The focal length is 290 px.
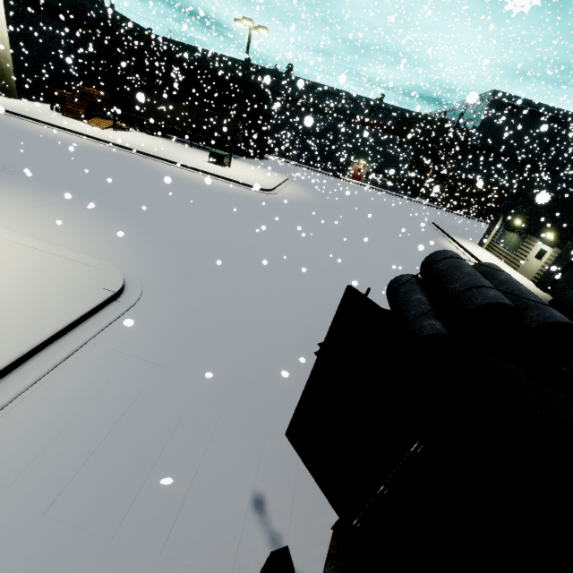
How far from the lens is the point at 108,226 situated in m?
9.85

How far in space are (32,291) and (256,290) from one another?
5.16 m

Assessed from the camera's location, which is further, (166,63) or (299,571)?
(166,63)

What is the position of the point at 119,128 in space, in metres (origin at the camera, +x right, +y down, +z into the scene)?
(-15.64, -14.80, 26.83)

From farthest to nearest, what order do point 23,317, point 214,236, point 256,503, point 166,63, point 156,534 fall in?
point 166,63 → point 214,236 → point 23,317 → point 256,503 → point 156,534

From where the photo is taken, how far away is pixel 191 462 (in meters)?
4.11

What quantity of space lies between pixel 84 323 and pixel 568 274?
2173cm

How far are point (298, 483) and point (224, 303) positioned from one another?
15.2 feet

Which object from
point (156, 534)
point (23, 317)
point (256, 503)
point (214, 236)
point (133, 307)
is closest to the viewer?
point (156, 534)

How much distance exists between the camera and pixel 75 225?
9336 mm

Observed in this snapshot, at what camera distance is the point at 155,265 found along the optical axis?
8.48 m

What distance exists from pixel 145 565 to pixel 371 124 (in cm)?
4953

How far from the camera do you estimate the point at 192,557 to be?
3268mm

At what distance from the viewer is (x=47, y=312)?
18.0 ft

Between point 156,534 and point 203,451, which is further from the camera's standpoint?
point 203,451

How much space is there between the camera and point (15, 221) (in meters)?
8.56

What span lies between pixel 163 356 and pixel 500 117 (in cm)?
5302

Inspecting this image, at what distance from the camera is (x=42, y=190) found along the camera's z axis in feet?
36.3

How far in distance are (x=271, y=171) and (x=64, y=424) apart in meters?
29.5

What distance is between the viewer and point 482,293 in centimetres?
429

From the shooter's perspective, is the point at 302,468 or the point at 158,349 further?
the point at 158,349

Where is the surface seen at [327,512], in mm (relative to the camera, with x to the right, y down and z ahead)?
(570, 3165, 4012)

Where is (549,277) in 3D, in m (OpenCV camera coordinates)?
(15.06, -0.54, 16.42)
